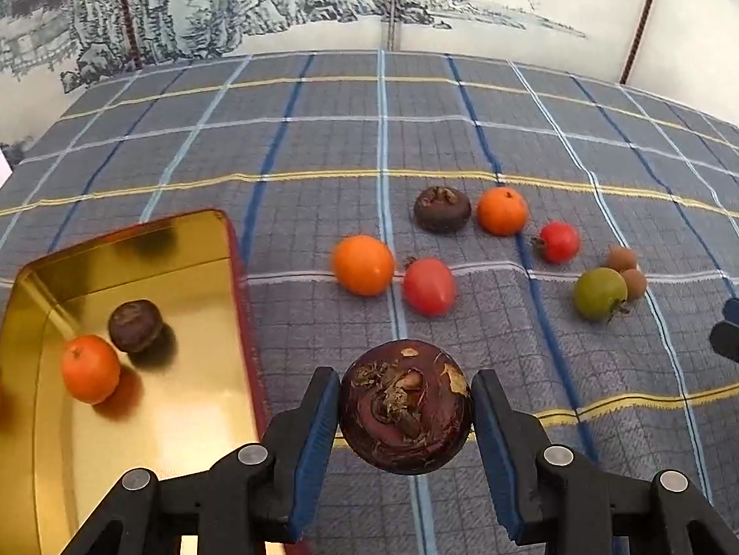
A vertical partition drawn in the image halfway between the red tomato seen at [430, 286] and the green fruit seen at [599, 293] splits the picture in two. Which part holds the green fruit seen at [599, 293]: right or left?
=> Right.
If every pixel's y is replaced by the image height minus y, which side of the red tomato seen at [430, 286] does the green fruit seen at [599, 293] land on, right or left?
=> Right.
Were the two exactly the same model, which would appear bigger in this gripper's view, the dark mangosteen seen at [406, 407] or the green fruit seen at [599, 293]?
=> The dark mangosteen.
